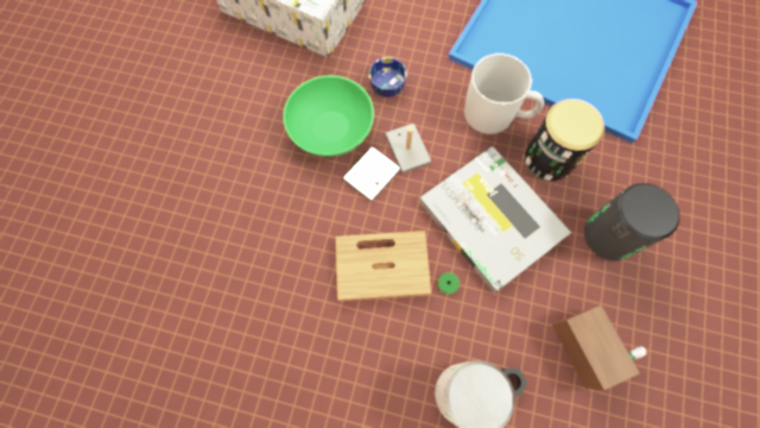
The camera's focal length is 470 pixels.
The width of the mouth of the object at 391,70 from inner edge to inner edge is 6cm.
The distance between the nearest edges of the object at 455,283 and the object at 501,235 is 3cm.
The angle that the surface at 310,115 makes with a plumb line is 63°.
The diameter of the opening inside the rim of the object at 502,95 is 8cm.
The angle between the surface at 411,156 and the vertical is 89°.
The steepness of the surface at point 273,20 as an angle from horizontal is 90°.
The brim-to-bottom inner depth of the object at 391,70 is 2cm.
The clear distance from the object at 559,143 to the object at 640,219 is 7cm.
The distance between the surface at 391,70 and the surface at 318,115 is 14cm.
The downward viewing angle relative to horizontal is 71°.
